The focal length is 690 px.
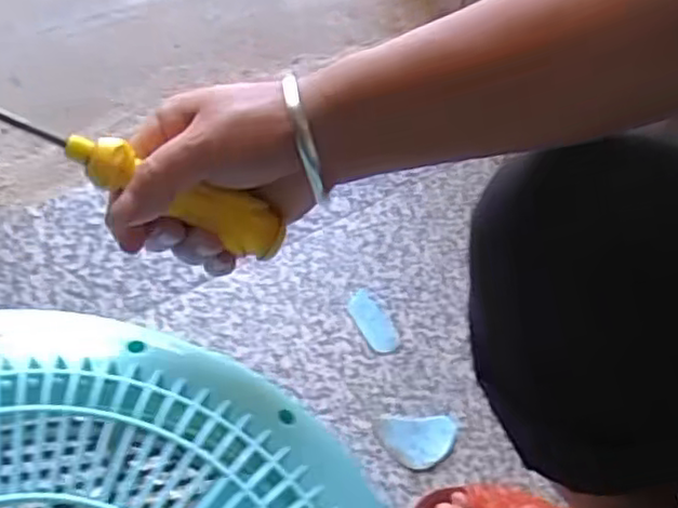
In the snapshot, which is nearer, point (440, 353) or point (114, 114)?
point (440, 353)

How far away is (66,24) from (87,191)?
0.313 meters

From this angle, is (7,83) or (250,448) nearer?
(250,448)

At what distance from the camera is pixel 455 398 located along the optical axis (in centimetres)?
70.5

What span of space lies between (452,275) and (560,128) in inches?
18.11

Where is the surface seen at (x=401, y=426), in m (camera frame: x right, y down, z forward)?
(0.062, 0.171, 0.684)

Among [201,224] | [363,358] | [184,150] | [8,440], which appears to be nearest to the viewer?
[8,440]

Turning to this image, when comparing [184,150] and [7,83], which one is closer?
[184,150]

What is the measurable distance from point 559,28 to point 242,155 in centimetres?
15.7

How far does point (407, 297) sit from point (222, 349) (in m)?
0.210

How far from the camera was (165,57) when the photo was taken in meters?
0.965

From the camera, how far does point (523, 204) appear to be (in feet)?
1.364

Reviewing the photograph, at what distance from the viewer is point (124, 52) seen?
0.957 m

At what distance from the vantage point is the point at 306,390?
0.696 meters

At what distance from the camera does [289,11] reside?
104.1 centimetres

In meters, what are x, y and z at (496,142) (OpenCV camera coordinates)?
(0.079, -0.056, 0.345)

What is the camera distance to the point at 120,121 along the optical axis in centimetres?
87.7

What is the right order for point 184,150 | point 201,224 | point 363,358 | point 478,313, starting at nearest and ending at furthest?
1. point 184,150
2. point 201,224
3. point 478,313
4. point 363,358

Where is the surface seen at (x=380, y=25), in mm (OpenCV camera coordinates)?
(63, -348, 1052)

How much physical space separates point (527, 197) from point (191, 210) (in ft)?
0.665

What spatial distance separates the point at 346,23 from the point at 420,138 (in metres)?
0.771

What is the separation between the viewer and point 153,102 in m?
0.898

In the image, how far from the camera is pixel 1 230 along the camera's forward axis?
77.3cm
